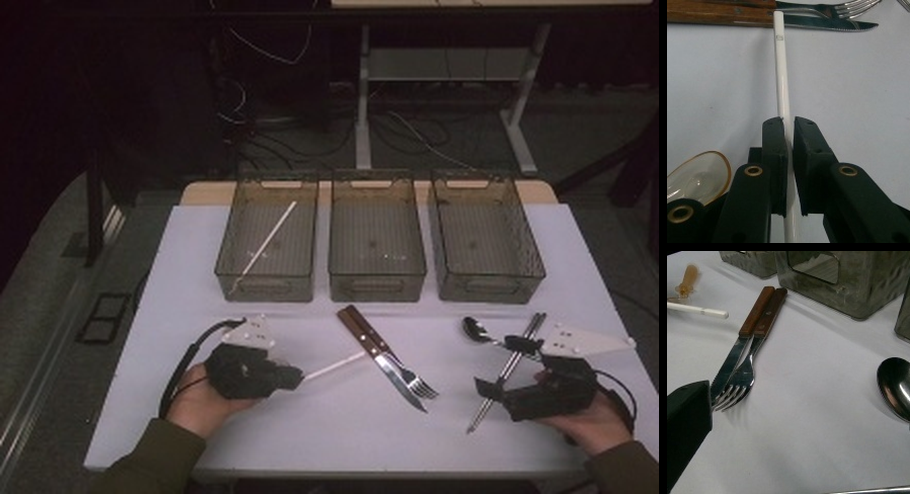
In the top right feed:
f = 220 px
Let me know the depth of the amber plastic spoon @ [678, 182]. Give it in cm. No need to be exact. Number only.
11
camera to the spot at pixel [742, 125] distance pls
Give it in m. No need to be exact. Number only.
0.14
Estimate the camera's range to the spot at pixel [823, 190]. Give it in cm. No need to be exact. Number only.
8
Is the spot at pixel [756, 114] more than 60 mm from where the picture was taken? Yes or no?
Yes.
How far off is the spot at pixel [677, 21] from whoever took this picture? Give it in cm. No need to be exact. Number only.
16
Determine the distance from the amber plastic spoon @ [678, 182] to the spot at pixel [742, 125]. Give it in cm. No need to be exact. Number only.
5
